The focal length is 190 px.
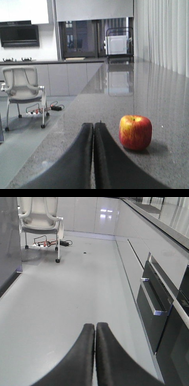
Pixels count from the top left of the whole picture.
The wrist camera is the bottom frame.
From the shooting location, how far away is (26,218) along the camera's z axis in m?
2.306

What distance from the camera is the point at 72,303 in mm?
1780

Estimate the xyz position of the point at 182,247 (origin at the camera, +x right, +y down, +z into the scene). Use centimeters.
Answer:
(40.4, -20.4, 89.0)

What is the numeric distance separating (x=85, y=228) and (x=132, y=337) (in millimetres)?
2912

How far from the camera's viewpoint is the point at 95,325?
0.110 m

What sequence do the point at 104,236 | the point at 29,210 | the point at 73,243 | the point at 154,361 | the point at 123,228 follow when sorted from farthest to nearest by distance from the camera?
the point at 104,236 → the point at 73,243 → the point at 123,228 → the point at 29,210 → the point at 154,361

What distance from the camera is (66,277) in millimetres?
2211

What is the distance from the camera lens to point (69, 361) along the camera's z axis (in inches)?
3.07

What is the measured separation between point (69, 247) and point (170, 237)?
236.4 centimetres

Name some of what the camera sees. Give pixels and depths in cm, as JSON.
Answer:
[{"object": "white wheeled chair", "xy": [40, 218], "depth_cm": 231.9}]

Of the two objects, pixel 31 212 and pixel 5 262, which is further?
pixel 31 212

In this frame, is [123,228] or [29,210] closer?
[29,210]

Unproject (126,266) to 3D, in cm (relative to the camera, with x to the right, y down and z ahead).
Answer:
(39.4, -31.1, 240.9)

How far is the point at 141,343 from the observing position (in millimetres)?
1420

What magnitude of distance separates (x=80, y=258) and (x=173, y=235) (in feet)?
6.287

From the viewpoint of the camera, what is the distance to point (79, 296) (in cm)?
188.4

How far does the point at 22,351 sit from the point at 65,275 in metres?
1.158

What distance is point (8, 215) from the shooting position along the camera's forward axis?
5.673 ft
